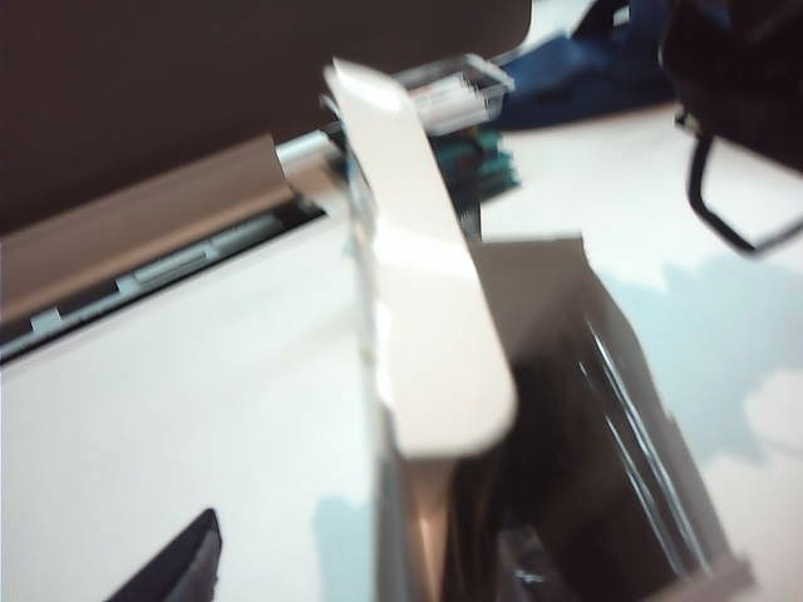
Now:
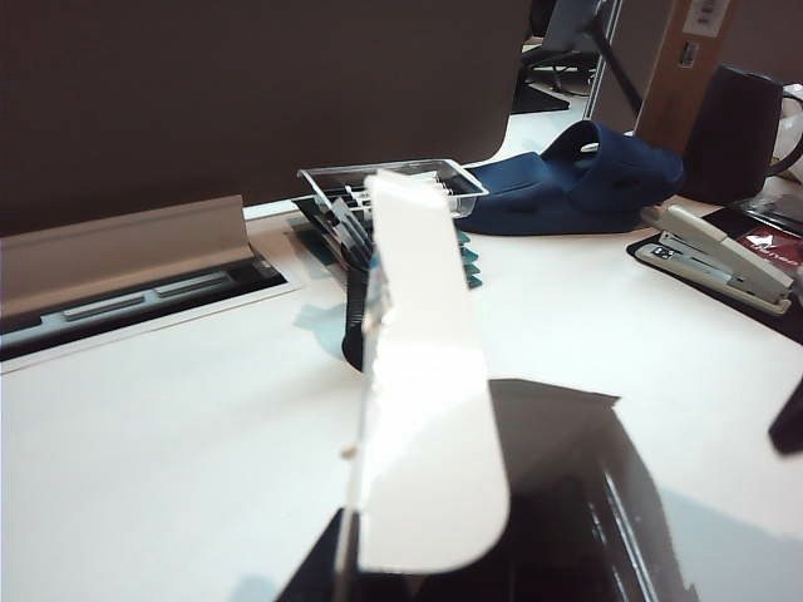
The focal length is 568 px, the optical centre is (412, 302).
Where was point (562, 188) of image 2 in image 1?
[595, 67]
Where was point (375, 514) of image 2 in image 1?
moved
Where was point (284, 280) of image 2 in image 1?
[325, 214]
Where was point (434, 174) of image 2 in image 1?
[462, 76]
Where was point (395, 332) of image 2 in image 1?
moved
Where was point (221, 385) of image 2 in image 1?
[284, 318]
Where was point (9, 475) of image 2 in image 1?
[116, 420]
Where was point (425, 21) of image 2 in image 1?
out of view
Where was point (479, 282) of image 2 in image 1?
[517, 183]
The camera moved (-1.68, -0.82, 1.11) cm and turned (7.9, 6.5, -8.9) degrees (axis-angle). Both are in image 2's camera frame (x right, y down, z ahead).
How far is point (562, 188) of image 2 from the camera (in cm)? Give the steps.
In image 1: (595, 67)
Lens distortion: small
Corrected for the turn = (595, 67) rotated by (-7.9, -6.5, 8.9) degrees = (546, 183)
Parallax in x = 546 - 562 = -16 px
Pixels from centre = 546 - 412 = 134 px
Depth = (focal length × move right - pixels from centre × move ahead) / parallax = (568 × (-1.68) - 134 × 1.11) / (-16) = (-954.24 - 148.74) / (-16) = -1102.98 / (-16) = 68.9 cm
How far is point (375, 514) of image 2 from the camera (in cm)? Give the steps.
In image 1: it moved, so can't triangulate
Estimated depth ≈ 8.4 cm
